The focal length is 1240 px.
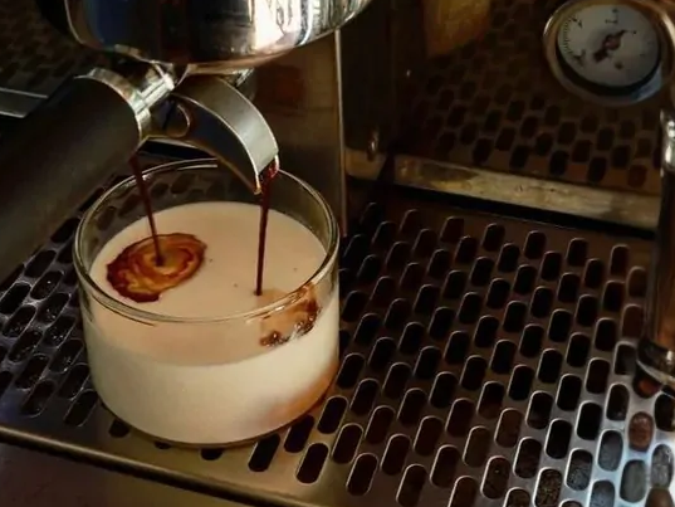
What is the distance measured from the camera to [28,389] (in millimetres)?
486

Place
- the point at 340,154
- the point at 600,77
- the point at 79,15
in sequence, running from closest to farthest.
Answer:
the point at 79,15 → the point at 600,77 → the point at 340,154

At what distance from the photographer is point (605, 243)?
0.56 metres

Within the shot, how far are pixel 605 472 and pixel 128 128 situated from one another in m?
0.23

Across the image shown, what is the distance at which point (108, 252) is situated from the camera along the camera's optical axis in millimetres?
495

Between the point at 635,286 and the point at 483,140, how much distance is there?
0.09m

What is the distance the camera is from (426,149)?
22.3 inches

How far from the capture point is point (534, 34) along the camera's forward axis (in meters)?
0.49

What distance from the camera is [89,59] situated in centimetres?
58

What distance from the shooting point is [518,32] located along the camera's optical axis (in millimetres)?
490

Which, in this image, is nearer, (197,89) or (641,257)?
(197,89)

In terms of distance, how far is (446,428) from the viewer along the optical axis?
0.47 metres

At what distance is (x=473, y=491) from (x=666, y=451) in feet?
0.25

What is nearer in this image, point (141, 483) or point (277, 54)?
point (277, 54)

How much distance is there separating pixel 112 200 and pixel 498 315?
0.55 feet

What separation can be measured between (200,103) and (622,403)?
22 centimetres

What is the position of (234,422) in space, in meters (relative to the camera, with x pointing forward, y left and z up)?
(0.45, 0.04, -0.06)

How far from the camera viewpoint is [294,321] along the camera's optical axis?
446 mm

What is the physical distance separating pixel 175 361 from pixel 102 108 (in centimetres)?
14

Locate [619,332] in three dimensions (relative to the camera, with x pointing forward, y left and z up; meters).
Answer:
(0.52, -0.12, -0.03)

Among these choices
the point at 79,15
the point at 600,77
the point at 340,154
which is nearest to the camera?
the point at 79,15

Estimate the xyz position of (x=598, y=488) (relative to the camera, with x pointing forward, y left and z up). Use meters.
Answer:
(0.44, -0.09, -0.08)

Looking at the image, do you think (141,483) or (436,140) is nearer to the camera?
(141,483)
